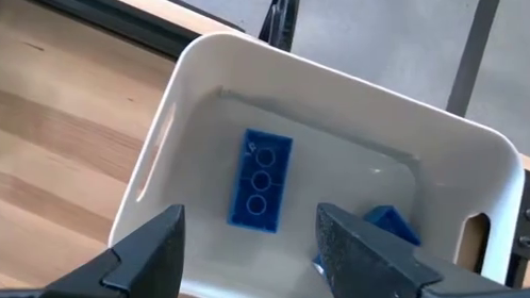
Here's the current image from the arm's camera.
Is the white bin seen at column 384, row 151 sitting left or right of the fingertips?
Right.
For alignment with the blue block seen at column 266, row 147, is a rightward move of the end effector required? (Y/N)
Y.
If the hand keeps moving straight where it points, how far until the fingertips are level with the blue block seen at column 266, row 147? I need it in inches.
5in.
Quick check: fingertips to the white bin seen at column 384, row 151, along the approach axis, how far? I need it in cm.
15cm.
